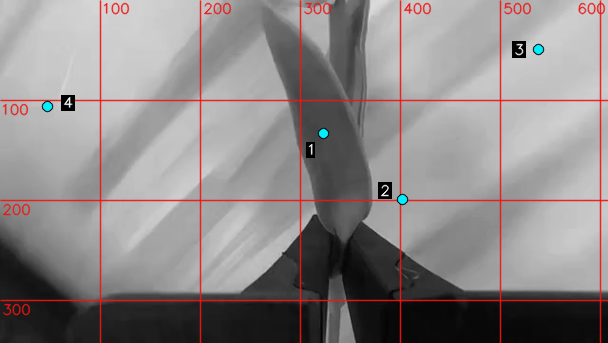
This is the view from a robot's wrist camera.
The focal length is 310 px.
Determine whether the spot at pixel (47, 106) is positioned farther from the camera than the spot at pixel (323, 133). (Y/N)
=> Y
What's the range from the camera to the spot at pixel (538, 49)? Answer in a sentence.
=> It's about 112 mm away.
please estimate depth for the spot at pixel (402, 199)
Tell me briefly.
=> About 135 mm from the camera.
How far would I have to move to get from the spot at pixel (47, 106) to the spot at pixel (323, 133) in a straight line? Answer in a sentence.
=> I'd say 132 mm.
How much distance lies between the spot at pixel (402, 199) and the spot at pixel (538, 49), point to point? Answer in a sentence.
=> I get 75 mm.
